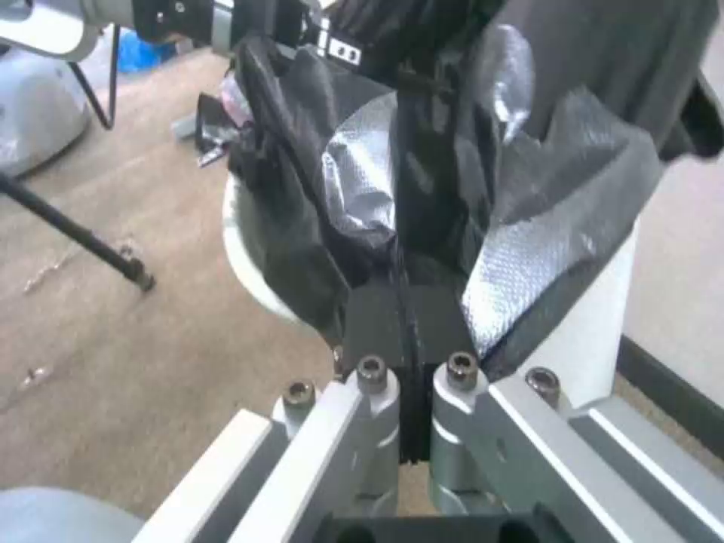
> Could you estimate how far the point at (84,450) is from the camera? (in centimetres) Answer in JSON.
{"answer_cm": 60.1}
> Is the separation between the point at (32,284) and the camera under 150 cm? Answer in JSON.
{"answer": true}
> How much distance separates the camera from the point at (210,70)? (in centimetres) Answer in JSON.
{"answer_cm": 152.8}
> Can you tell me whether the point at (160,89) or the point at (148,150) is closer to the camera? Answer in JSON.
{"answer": "point at (148,150)"}
